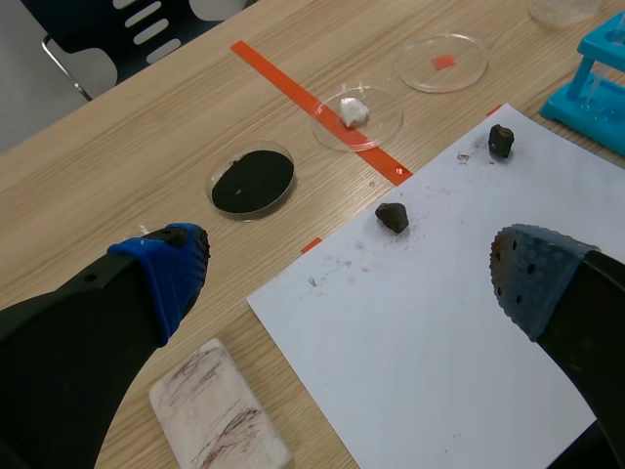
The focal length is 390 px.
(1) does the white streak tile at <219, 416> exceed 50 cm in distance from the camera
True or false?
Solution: False.
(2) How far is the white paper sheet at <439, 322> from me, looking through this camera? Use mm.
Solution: About 271 mm.
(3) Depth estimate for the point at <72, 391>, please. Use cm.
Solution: 6.9 cm from the camera.
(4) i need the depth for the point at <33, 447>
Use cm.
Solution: I'd estimate 6.2 cm.
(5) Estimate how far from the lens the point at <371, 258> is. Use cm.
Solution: Depth: 30.8 cm.
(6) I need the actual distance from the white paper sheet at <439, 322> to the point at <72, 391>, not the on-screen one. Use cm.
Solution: Somewhere around 24.3 cm.
